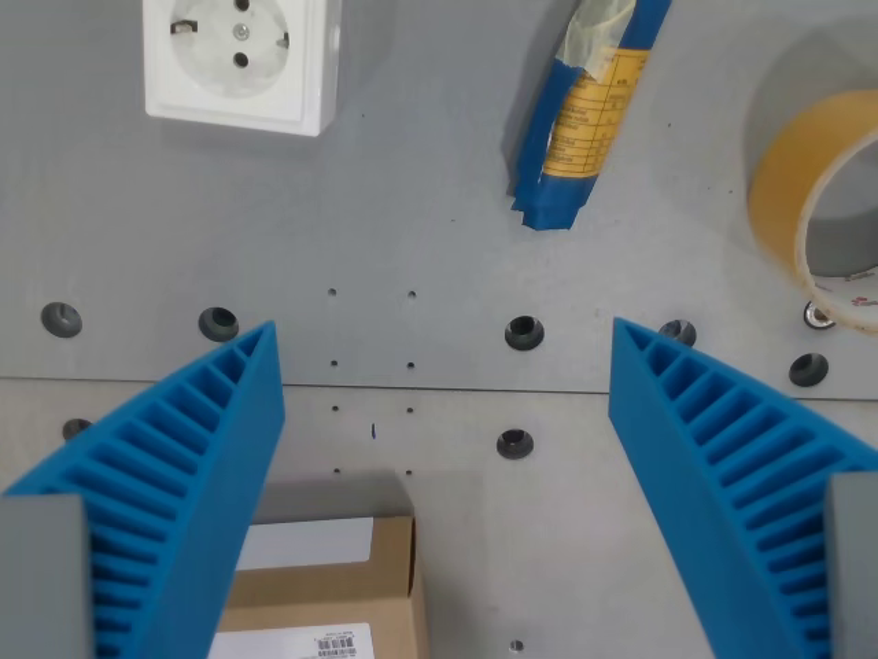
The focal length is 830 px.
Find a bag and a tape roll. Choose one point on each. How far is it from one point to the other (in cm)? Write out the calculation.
Bag: at (583, 117), depth ≈ 30.6 cm
Tape roll: at (810, 206), depth ≈ 30.5 cm
Gap across the image ≈ 8.9 cm
Depth gap = 30.6 - 30.5 = 0.1 cm
Distance = √(gap across the image² + depth gap²) = √(8.9² + 0.1²) = 8.9 cm
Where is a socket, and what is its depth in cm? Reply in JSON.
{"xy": [243, 62], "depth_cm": 29.9}
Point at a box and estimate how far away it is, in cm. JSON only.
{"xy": [329, 597], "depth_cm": 36.8}
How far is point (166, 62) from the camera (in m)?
0.287
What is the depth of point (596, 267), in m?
0.369
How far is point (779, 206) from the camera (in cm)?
32.6
